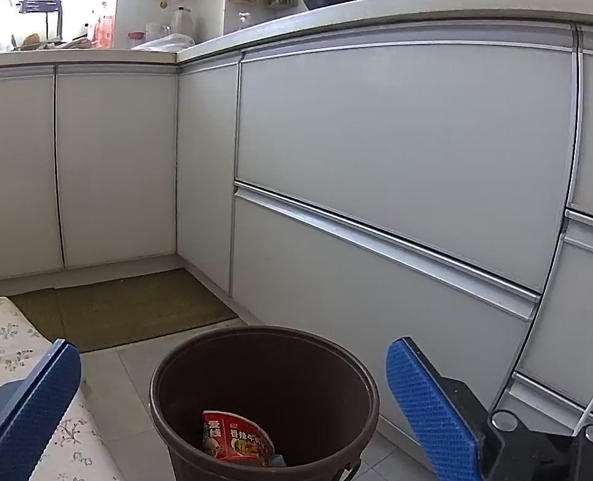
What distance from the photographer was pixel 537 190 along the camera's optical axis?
0.386 meters

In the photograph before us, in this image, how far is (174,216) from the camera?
124.9cm

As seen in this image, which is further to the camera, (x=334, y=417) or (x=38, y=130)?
(x=38, y=130)

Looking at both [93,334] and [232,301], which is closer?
[93,334]

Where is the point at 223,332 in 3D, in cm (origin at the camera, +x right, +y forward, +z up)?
(-9.8, 49.6, -12.6)

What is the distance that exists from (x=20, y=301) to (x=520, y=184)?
1291 millimetres

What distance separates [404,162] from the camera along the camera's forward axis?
1.765 ft

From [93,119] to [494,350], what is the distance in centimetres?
113.9

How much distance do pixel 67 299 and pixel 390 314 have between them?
966 mm

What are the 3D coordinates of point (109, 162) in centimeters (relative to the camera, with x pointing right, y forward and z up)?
(-57.0, 104.8, 24.6)

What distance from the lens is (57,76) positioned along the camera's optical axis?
0.857 meters

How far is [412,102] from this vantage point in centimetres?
50.6

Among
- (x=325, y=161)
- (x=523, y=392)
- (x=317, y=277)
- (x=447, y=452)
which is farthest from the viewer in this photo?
(x=317, y=277)

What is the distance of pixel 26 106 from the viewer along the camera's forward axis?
0.824m

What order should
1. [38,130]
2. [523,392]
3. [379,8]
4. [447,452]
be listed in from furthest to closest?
[38,130] > [379,8] > [523,392] > [447,452]

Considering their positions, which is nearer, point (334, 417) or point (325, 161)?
point (334, 417)

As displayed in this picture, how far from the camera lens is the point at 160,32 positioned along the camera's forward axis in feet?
4.491

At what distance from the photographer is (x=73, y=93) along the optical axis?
907 millimetres

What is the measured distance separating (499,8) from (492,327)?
40.3cm

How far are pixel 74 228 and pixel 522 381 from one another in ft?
3.918

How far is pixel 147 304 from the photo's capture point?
3.546ft

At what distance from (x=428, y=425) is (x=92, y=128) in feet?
3.824

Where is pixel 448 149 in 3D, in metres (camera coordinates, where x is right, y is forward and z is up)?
(0.210, 0.476, 0.121)
